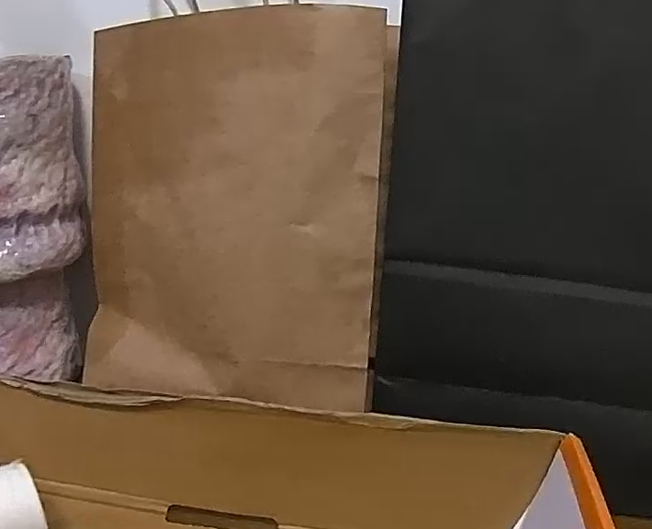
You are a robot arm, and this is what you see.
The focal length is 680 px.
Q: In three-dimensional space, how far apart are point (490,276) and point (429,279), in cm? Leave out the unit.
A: 3.2
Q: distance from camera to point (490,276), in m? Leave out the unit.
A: 0.342
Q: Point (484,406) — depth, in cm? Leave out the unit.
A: 35.3
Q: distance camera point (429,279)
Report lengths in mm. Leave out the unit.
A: 348
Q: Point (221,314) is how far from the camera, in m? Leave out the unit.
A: 0.417
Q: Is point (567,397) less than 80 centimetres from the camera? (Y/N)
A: Y
